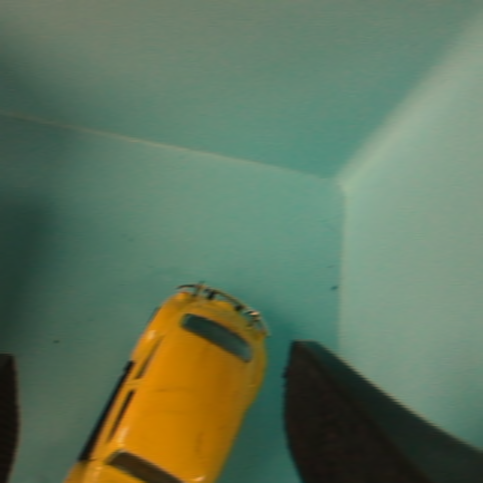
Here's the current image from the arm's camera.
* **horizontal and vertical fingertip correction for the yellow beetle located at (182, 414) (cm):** right by 1; down by 5
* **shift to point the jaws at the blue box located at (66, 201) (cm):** left by 4; up by 1
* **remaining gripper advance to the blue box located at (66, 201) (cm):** 13
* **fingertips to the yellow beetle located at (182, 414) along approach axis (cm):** 6
